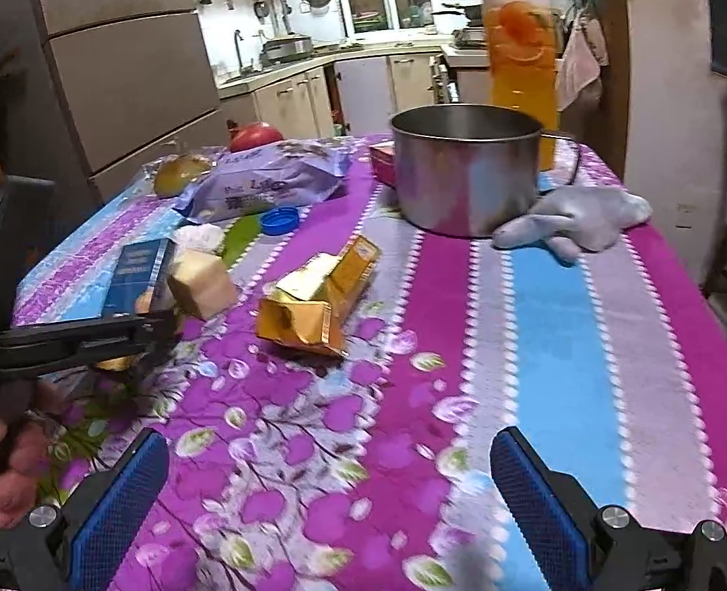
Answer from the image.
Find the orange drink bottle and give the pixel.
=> x=522, y=46
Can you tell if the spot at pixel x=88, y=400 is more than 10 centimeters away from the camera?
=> Yes
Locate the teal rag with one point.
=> This image doesn't seem to have a teal rag in it.
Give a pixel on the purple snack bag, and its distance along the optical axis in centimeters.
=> x=259, y=184, 40.1 centimeters
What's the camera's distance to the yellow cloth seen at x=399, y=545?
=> This image doesn't seem to have a yellow cloth in it.
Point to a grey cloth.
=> x=574, y=220
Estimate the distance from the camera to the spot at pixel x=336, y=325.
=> Around 23.3 centimeters
